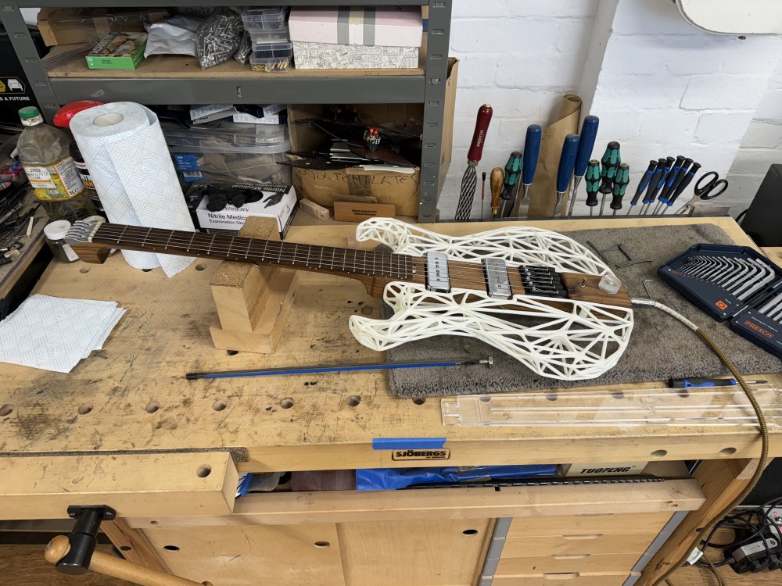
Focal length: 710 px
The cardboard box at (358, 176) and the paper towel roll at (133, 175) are 40 centimetres apart.
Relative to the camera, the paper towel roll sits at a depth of 114 centimetres.
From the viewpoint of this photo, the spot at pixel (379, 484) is 114 centimetres away.
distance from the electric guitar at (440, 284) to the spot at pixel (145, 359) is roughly 47 centimetres
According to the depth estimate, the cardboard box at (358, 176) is 132 centimetres from the camera.
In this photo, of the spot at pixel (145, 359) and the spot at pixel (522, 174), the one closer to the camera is the spot at pixel (145, 359).
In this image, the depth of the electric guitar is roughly 108 centimetres.
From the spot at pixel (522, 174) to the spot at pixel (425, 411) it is 55 centimetres.
